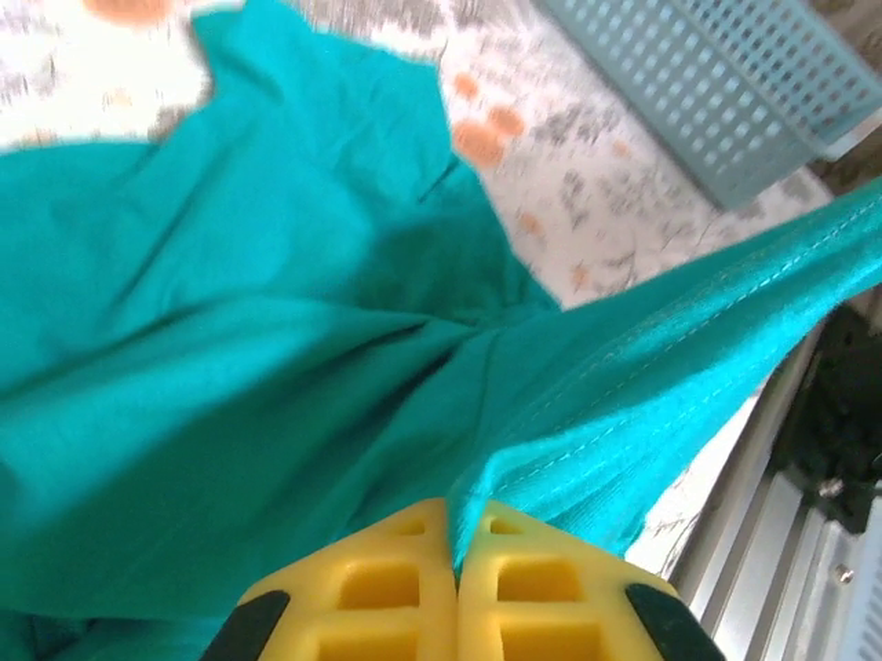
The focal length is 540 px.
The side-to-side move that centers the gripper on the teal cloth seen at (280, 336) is 6.2 cm left.
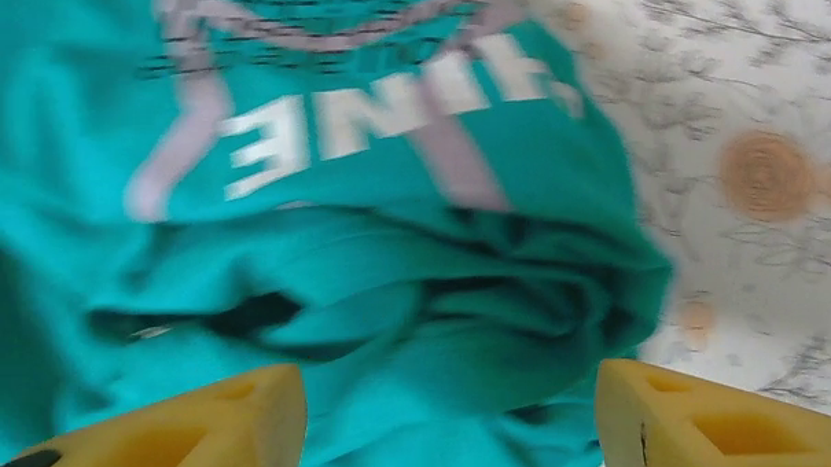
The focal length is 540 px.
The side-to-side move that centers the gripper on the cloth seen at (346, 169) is 2.7 cm left.
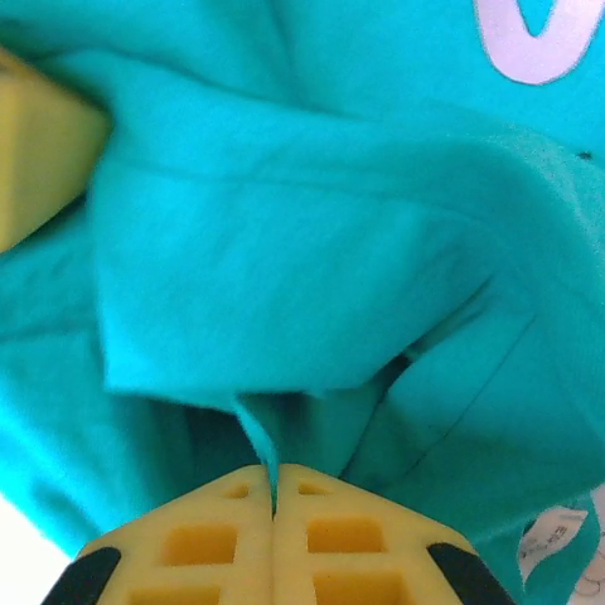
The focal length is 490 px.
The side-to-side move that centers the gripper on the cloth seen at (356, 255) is 1.6 cm right.
